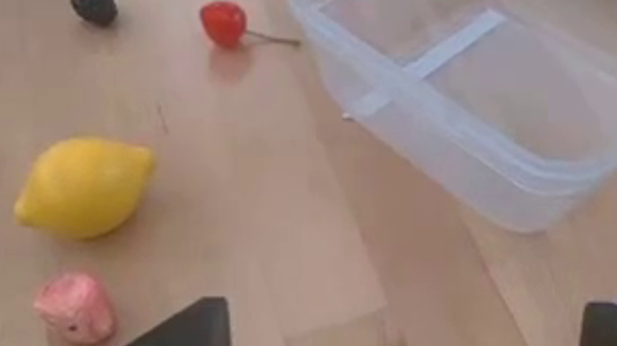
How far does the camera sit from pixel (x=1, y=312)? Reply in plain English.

Its depth is about 0.301 meters.

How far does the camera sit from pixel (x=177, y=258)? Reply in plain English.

Its depth is about 0.314 meters.

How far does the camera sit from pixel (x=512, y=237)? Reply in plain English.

Its depth is about 0.314 meters.

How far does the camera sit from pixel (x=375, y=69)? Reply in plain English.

Its depth is about 0.298 meters.

